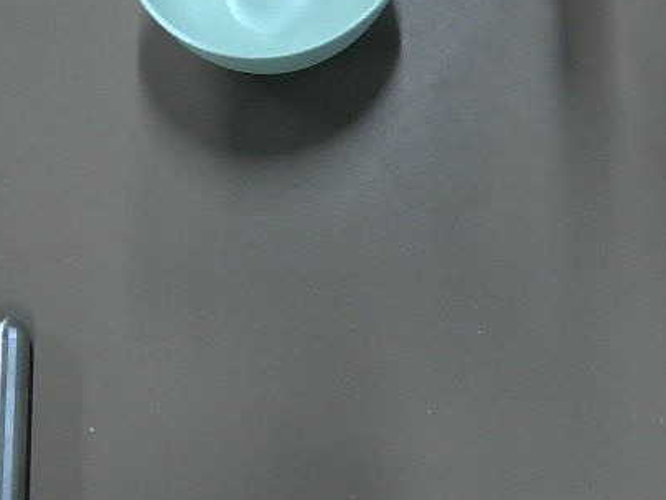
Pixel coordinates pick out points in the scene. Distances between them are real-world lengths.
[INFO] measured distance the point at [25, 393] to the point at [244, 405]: 4.1 inches
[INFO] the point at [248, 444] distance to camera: 13.9 inches
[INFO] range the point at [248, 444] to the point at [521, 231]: 6.5 inches
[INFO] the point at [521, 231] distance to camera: 14.6 inches
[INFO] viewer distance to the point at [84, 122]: 15.5 inches
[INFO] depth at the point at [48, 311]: 14.6 inches
